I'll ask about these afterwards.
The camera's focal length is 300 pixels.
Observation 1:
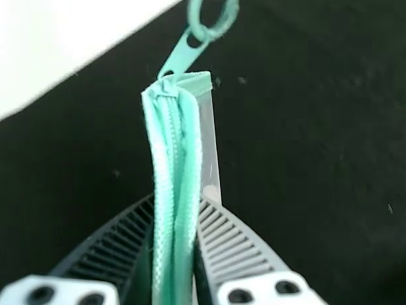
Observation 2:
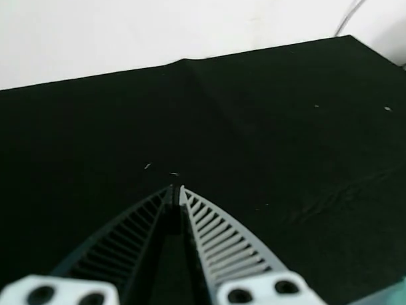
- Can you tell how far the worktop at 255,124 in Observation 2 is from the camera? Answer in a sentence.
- The camera is separated from the worktop at 255,124 in Observation 2 by 15 inches.
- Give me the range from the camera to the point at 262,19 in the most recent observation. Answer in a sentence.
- The depth at the point at 262,19 in the most recent observation is 22 inches.
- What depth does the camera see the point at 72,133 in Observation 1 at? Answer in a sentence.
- The camera sees the point at 72,133 in Observation 1 at a depth of 16 inches.
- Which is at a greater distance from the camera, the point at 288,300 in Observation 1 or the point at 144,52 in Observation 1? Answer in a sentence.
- Depth comparison of the point at 288,300 in Observation 1 and the point at 144,52 in Observation 1: the farther is the point at 144,52 in Observation 1.
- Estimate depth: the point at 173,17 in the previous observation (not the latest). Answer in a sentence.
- The point at 173,17 in the previous observation (not the latest) has a depth from the camera of 17 inches.
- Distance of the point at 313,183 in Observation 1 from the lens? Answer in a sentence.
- The distance between the lens and the point at 313,183 in Observation 1 is 12 inches.
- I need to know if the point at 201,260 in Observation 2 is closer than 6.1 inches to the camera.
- yes
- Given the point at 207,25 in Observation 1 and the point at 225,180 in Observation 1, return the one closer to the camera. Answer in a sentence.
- Between the point at 225,180 in Observation 1 and the point at 207,25 in Observation 1, the nearer to the camera turns out to be the point at 225,180 in Observation 1.
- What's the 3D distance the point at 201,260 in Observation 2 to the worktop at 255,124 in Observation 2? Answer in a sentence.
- The actual distance between the point at 201,260 in Observation 2 and the worktop at 255,124 in Observation 2 is close to 12 inches.
